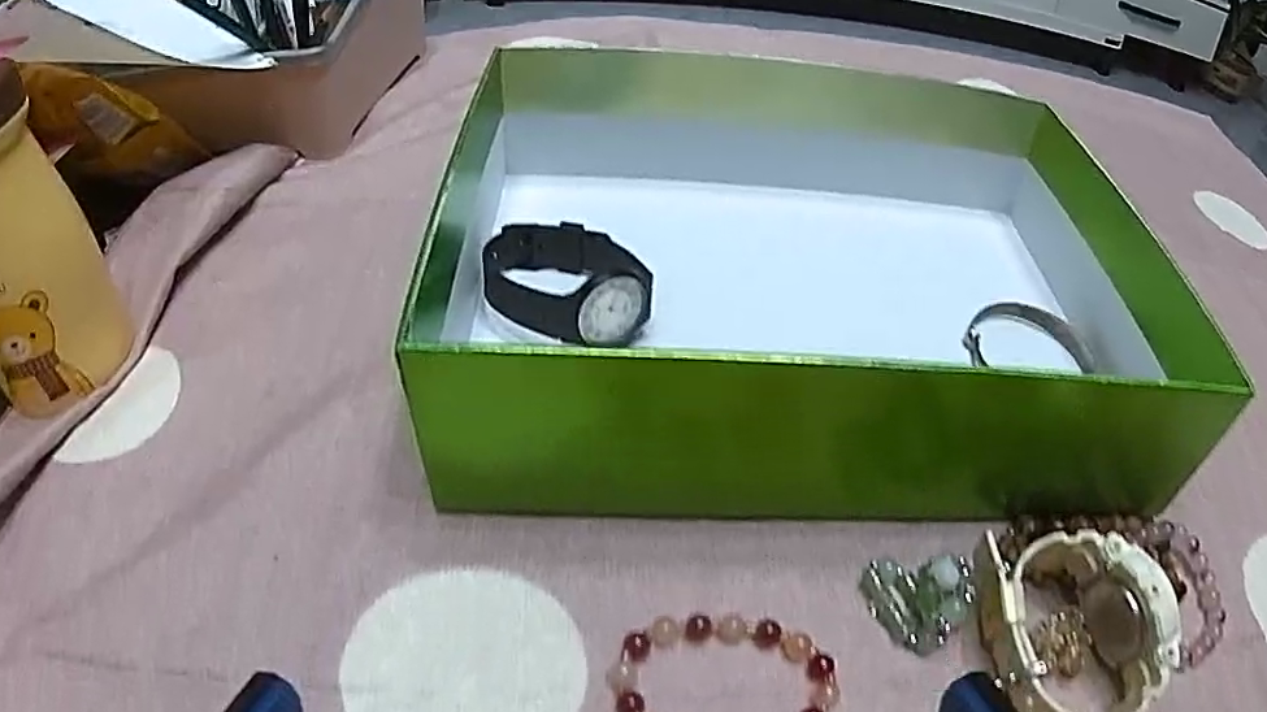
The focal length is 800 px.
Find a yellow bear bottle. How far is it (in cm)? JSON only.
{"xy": [14, 247], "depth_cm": 22.7}
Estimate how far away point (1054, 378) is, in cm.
20.3
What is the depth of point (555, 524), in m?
0.255
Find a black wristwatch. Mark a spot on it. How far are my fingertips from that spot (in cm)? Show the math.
Where the fingertips would meet: pixel (615, 661), depth ≈ 13.1 cm
Black wristwatch: pixel (606, 311), depth ≈ 28.8 cm
Forward = object depth - fingertip depth = 28.8 - 13.1 = 15.7 cm
Right of the fingertips ≈ -0.4 cm
Down from the fingertips ≈ -8.6 cm
Total distance = sqrt(forward^2 + right^2 + down^2) = sqrt(15.7^2 + (-0.4)^2 + (-8.6)^2) = 17.9 cm
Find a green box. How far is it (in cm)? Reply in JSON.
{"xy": [764, 152], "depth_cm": 36.7}
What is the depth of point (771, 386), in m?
0.208
